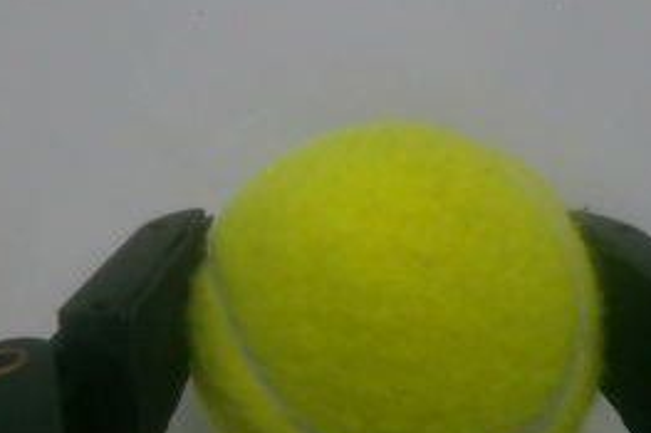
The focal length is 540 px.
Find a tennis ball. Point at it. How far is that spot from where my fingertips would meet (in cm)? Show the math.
Where the fingertips would meet: pixel (377, 248), depth ≈ 11.2 cm
Tennis ball: pixel (392, 315), depth ≈ 8.1 cm
Ahead = object depth - fingertip depth = 8.1 - 11.2 = -3.1 cm
Right of the fingertips ≈ 0.0 cm
Down from the fingertips ≈ 0.8 cm
Distance = sqrt(ahead^2 + right^2 + down^2) = sqrt((-3.1)^2 + 0.0^2 + 0.8^2) = 3.2 cm
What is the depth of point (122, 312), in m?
0.068
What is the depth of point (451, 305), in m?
0.081
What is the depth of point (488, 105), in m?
0.177
